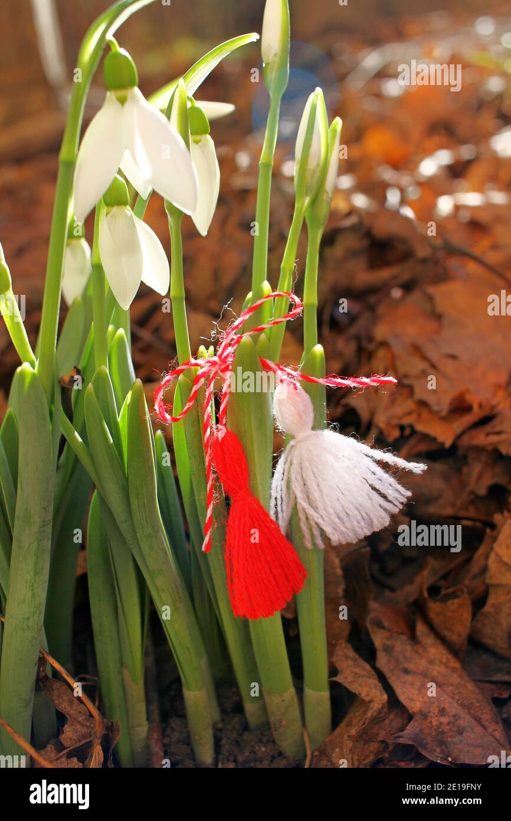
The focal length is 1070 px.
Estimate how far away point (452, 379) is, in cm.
28.4
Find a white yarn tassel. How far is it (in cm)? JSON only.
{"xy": [330, 478], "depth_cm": 19.0}
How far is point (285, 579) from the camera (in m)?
0.191
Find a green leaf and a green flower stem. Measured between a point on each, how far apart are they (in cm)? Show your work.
Green leaf: pixel (167, 576), depth ≈ 19.8 cm
Green flower stem: pixel (264, 631), depth ≈ 20.1 cm
Offset in the image plane ≈ 2.1 cm
Depth offset = 20.1 - 19.8 = 0.3 cm
Straight-line distance = √(offset in the image plane² + depth offset²) = √(2.1² + 0.3²) = 2.1 cm
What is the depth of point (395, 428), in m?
0.275
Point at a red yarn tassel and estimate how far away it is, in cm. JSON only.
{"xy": [252, 540], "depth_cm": 18.9}
